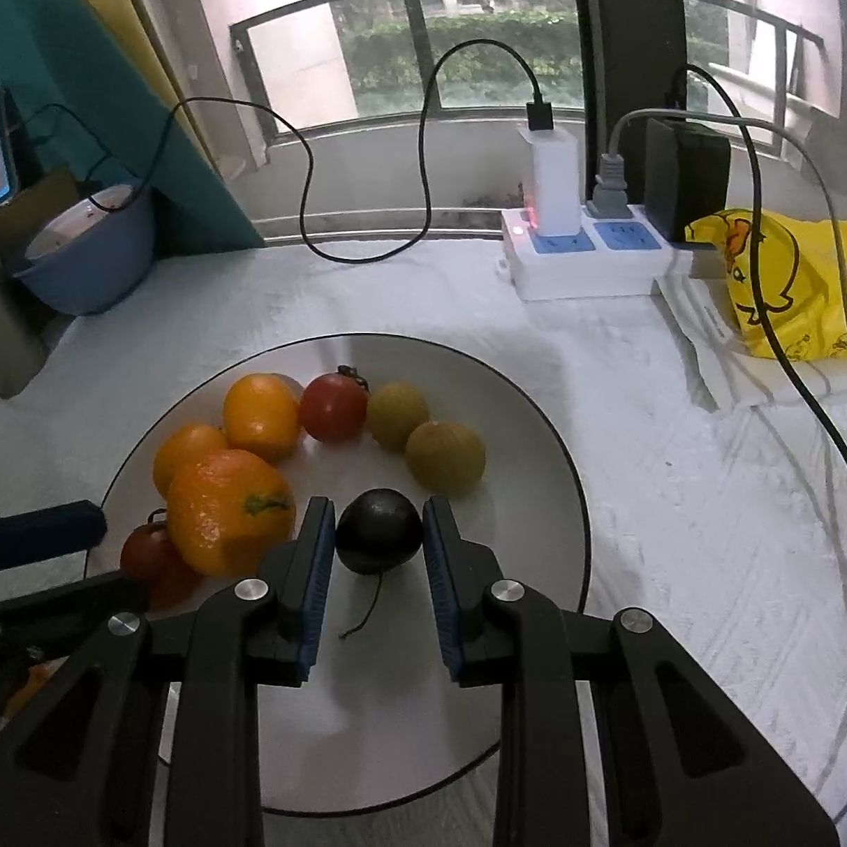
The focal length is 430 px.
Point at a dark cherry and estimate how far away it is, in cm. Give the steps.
Pixel: (380, 530)
Edge pixels: (348, 505), (406, 562)
Apparent span = sqrt((406 - 348)**2 + (562 - 505)**2) = 81 px
Physical span ~ 2.3 cm
Distance = focal length * physical span / apparent span = 430 * 2.3 / 81 = 12.2 cm
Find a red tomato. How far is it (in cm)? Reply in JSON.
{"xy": [153, 561], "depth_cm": 12.3}
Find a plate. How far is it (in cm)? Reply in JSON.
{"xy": [544, 498], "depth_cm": 12.2}
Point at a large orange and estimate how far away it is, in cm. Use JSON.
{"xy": [227, 512], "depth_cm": 11.9}
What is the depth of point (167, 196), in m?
0.293
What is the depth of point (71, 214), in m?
0.325
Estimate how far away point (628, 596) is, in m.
0.111
